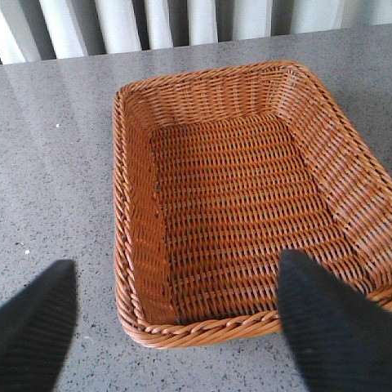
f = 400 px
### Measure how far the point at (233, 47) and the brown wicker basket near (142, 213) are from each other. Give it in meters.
About 0.418 meters.

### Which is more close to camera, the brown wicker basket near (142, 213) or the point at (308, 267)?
The point at (308, 267).

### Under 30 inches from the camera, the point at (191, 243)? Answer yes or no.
Yes.

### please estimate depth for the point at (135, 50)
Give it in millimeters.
About 692 millimeters.

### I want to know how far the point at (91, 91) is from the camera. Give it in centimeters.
About 60.3 centimeters.

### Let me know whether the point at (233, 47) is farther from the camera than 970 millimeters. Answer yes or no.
No.

